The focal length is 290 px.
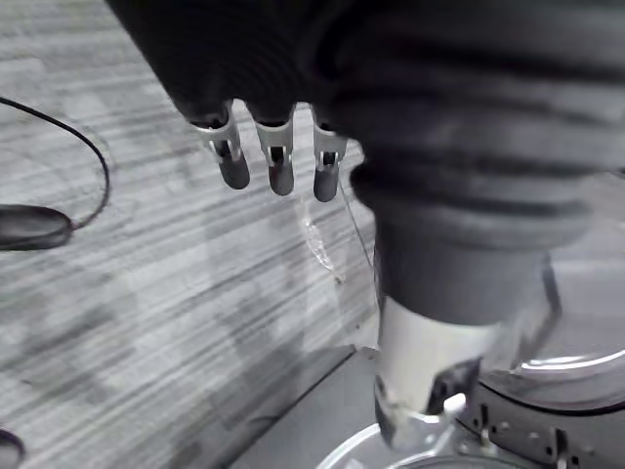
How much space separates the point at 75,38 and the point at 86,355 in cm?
51.5

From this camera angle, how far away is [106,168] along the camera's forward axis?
490mm

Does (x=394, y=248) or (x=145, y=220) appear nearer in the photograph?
(x=394, y=248)

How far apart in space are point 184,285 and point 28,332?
0.22 metres

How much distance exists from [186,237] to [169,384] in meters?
0.26

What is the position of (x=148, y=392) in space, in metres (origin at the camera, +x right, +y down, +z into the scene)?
(-0.289, 0.250, 0.499)

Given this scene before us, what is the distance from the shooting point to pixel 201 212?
56.7 centimetres

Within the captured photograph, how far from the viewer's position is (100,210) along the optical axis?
0.48 meters

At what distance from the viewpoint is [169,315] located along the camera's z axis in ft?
1.72

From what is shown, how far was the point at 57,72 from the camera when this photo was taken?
460 millimetres

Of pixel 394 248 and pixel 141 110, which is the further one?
pixel 141 110

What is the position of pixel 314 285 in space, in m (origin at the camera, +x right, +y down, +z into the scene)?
(-0.010, 0.097, 0.697)

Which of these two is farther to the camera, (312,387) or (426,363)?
(312,387)

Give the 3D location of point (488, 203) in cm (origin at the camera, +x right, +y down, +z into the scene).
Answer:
(2.8, -0.7, 4.7)

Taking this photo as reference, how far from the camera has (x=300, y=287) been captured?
0.67 m

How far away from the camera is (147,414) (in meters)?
0.50

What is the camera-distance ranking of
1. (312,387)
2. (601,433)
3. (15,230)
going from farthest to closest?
(312,387) → (15,230) → (601,433)

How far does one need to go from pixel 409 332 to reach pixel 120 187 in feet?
1.89

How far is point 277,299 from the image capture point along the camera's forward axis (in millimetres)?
640

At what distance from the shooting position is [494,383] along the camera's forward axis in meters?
0.36

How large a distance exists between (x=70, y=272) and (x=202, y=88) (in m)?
0.53

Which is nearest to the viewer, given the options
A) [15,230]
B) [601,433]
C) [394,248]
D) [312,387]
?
[394,248]

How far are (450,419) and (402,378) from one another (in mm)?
29
